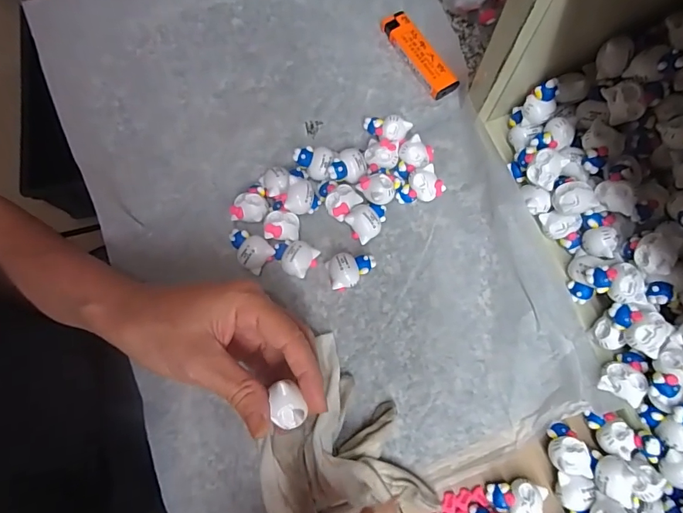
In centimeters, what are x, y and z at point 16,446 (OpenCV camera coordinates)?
(-20.4, 11.9, 28.8)

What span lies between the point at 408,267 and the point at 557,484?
0.555 ft

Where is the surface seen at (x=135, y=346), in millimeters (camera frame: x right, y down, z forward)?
(-113, 49, 248)

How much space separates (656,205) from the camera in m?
0.286

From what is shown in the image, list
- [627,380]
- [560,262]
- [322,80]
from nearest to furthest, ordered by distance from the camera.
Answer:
[627,380]
[560,262]
[322,80]

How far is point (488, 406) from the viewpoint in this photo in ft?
1.016

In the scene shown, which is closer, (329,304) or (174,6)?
(329,304)

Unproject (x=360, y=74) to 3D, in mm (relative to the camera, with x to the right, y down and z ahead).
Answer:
(16, -150, 362)

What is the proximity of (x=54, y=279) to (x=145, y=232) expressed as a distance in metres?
0.071

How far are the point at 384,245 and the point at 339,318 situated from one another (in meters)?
0.065

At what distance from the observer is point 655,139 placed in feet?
0.953

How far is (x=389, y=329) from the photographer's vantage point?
0.324 meters

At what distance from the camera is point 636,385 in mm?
283

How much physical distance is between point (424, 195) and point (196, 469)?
9.76 inches

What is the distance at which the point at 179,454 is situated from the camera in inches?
12.08

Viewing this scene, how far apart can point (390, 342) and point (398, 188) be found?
4.49 inches

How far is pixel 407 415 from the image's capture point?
0.311 m

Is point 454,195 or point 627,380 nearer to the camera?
point 627,380

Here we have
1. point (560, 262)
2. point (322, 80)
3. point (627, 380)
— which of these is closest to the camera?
point (627, 380)

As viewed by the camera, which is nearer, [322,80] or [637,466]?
[637,466]

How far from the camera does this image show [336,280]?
12.43 inches

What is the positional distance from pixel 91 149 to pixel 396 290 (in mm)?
256

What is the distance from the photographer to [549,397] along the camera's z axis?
0.305 meters
